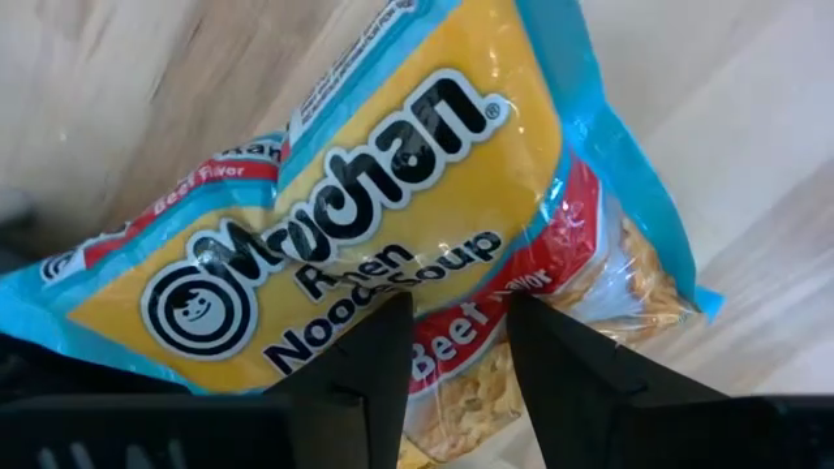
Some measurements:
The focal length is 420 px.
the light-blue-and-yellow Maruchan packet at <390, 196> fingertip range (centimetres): 4.4
